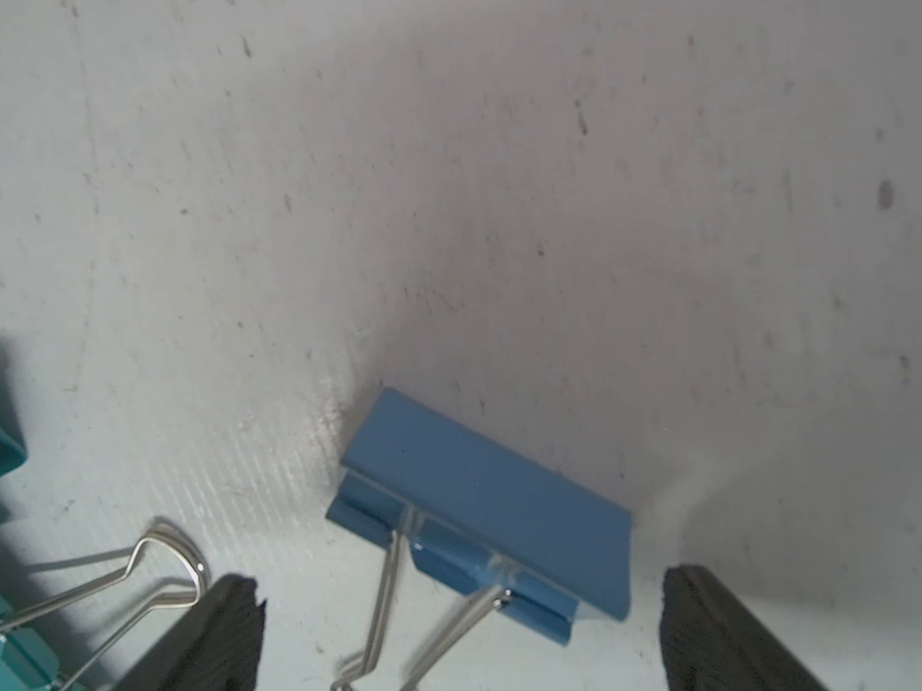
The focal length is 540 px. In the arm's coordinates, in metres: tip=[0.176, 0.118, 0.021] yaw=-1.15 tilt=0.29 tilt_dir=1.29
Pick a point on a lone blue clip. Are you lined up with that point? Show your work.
Lone blue clip: pixel (492, 488)
Going straight down, the gripper lands at: (441, 576)
Error right in the picture ≈ 0.008 m
Error up in the picture ≈ 0.018 m
Picture right, in the arm's axes = (cos(yaw), sin(yaw)) = (cos(-1.15), sin(-1.15)) = (0.408, -0.913)
Picture up, in the arm's axes = (-sin(yaw), cos(yaw)) = (0.913, 0.408)
Move = error right × picture right + error up × picture up = 0.008 × (0.408, -0.913) + 0.018 × (0.913, 0.408) = (0.020, 0.000) m
New position = tip + move = (0.176, 0.118) + (0.020, 0.000) = (0.196, 0.118) m
Distance to move = √(0.020² + 0.000²) = 0.02000 m
Lined up (within 0.02 m)? 0.02000 ≥ 0.02, so no
